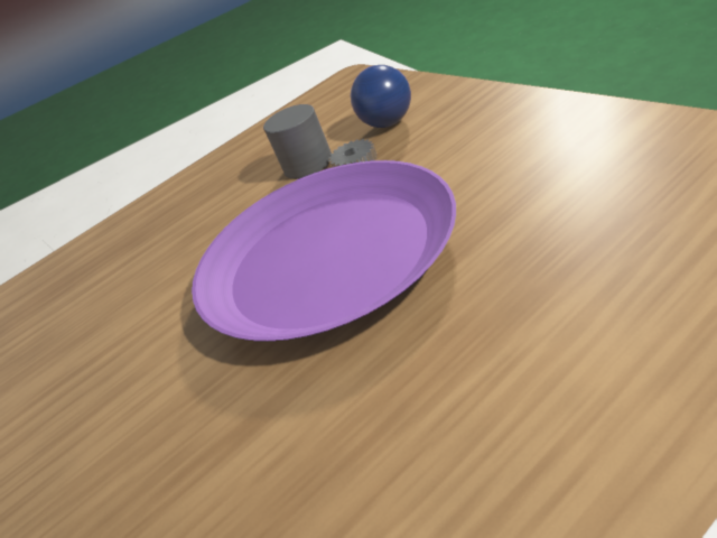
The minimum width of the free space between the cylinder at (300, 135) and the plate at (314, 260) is 0.029 m.
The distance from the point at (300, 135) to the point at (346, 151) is 0.033 m.
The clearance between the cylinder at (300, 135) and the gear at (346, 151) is 0.005 m.
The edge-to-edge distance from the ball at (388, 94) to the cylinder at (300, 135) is 0.026 m.
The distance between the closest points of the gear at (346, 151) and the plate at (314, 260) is 0.015 m.
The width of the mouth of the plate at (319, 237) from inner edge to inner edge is 0.145 m.
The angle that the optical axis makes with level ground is 36 deg.
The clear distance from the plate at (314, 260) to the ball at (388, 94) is 0.056 m.
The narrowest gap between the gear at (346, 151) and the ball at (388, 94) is 0.015 m.
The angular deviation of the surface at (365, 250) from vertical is 90 deg.
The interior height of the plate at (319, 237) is 0.012 m.
